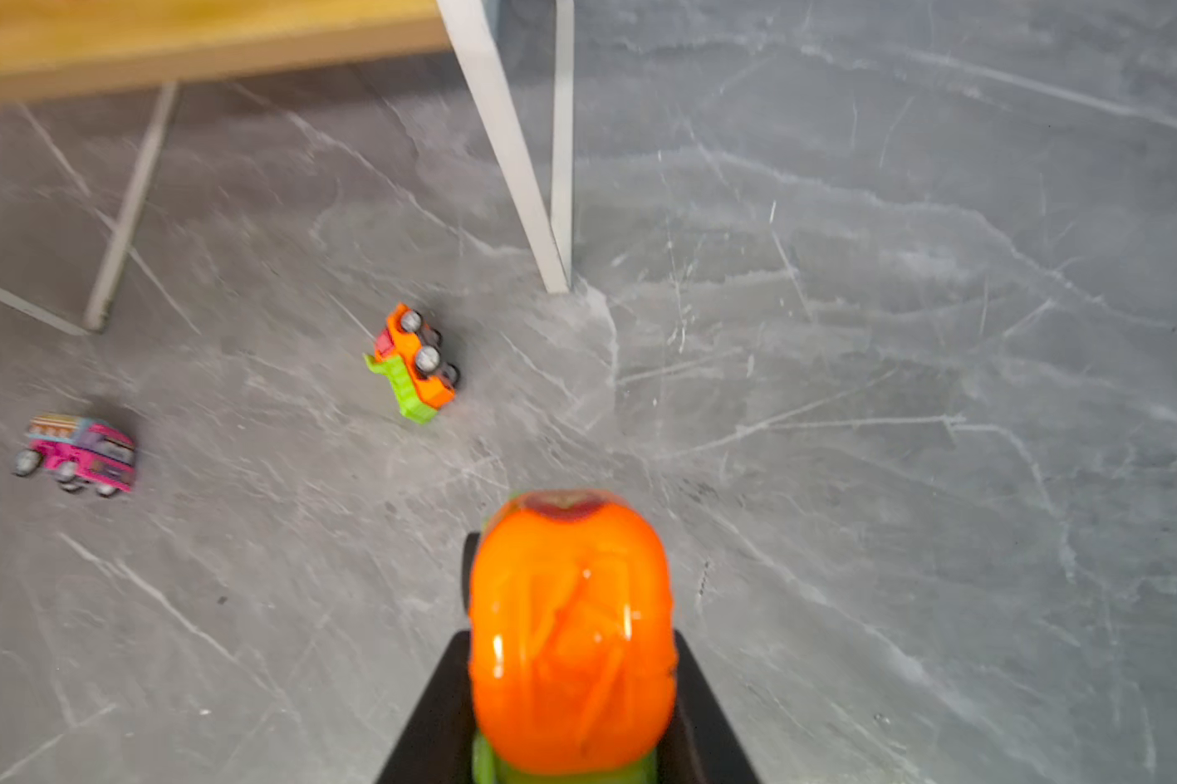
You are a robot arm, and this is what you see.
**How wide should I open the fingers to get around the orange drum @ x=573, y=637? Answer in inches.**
1in

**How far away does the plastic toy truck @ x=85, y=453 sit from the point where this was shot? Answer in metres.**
0.27m

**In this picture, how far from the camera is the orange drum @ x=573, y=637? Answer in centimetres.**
7cm

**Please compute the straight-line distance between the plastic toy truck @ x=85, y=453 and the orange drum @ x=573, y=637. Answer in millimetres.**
315mm

